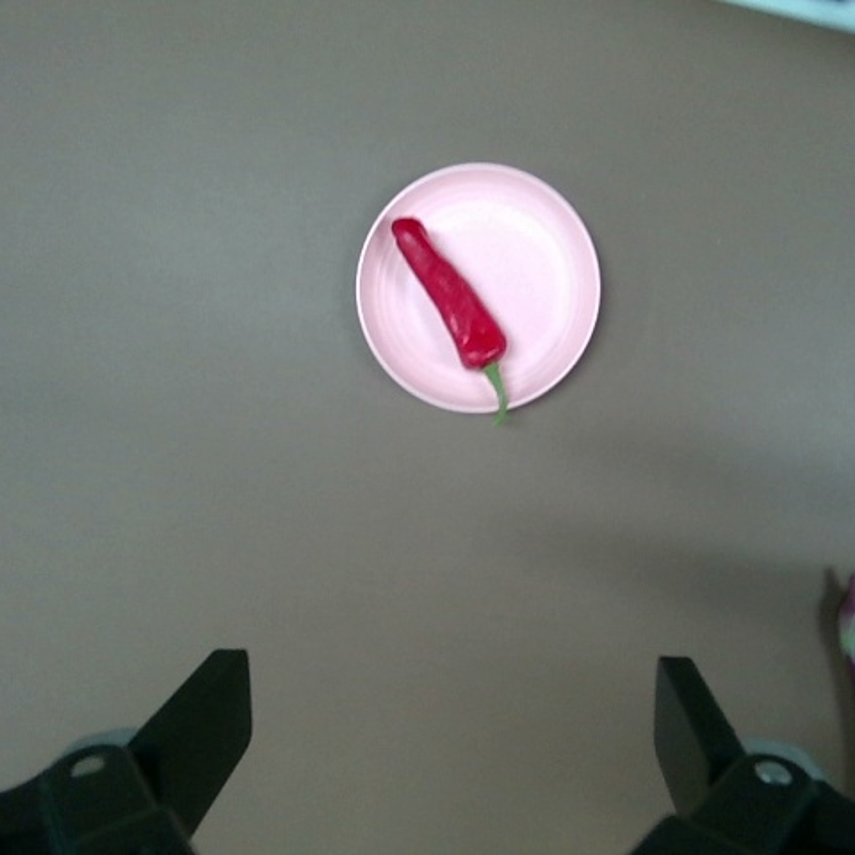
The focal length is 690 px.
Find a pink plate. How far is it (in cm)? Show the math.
Position in the image: (545, 250)
Opposite edges: (390, 376), (566, 201)
Span in pixels = √((566 - 390)² + (376 - 201)²) = 248 px
True span ≈ 20.0 cm
Distance = focal length × true span / span in pixels = 690 × 20.0 / 248 = 55.6 cm
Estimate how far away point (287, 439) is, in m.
0.605
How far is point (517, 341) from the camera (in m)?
0.582
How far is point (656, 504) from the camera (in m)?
0.601
